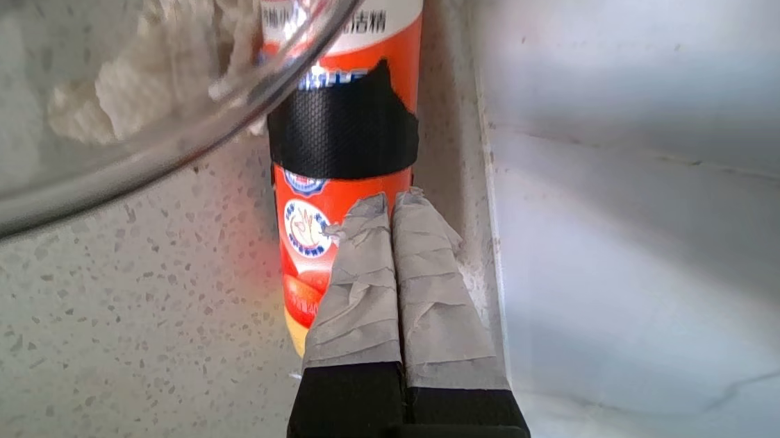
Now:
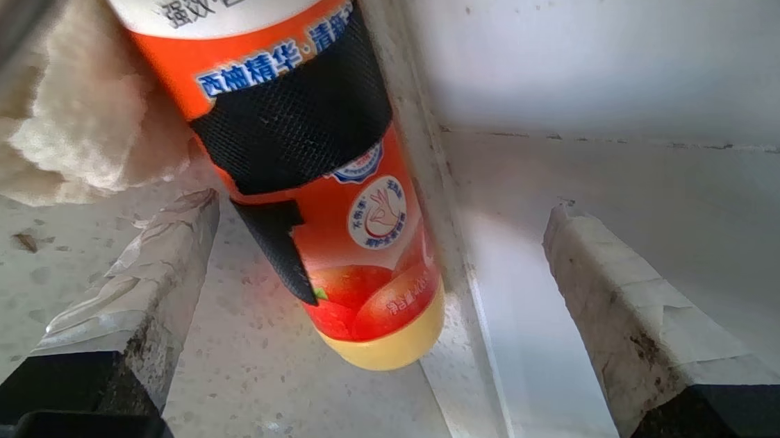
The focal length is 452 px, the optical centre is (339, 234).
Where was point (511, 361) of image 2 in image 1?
[520, 329]
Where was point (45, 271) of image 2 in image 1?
[199, 188]
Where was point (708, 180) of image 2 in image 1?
[685, 189]
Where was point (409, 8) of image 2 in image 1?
[479, 32]
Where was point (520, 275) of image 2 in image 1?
[537, 253]
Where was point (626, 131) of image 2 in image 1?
[629, 144]
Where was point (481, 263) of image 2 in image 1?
[506, 239]
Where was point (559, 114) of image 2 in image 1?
[581, 125]
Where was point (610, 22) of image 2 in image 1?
[624, 63]
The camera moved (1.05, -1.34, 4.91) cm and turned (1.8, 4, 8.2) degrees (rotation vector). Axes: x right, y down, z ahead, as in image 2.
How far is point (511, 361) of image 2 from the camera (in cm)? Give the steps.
Same point in image 1: (520, 329)
Lens distortion: small
Without the rotation = (520, 329) rotated by (-1.8, -4, -8.2) degrees = (498, 317)
Disparity in y = 317 − 361 = -44 px
Pixels from centre = 317 − 234 = 83 px
Depth = (focal length × move down − pixels from centre × move ahead) / disparity = (452 × (-1.34) − 83 × 4.91) / (-44) = (-605.68 − 407.53) / (-44) = -1013.21 / (-44) = 23.0 cm
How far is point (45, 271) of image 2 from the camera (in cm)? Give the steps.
Same point in image 1: (199, 188)
Lens distortion: small
Without the rotation = (199, 188) rotated by (-1.8, -4, -8.2) degrees = (160, 224)
Disparity in x = 160 − 45 = 115 px
Pixels from centre = 160 − 339 = -179 px
Depth = (focal length × move right − pixels from centre × move ahead) / disparity = (452 × 1.05 − (-179) × 4.91) / 115 = (474.6 − (-878.89)) / 115 = 1353.49 / 115 = 11.8 cm
